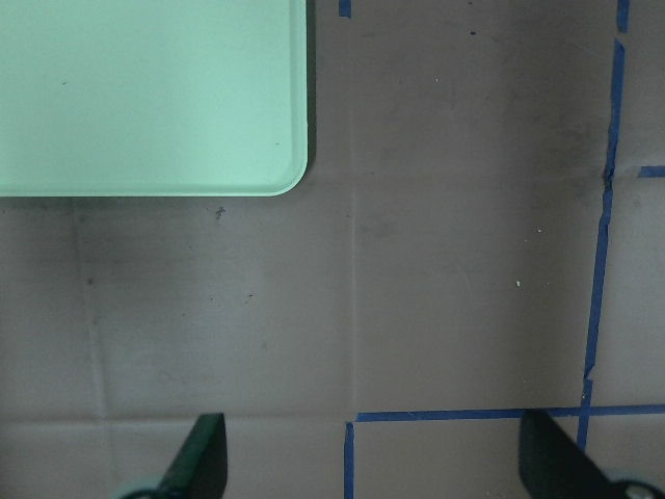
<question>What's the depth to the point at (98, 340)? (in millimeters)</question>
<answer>463 mm.</answer>
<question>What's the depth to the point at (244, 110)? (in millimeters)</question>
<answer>419 mm.</answer>
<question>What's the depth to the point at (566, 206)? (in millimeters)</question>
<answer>444 mm.</answer>
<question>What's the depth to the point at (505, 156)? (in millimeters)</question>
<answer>433 mm.</answer>
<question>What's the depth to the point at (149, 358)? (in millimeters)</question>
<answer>467 mm.</answer>
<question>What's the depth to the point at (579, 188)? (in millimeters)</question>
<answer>441 mm.</answer>
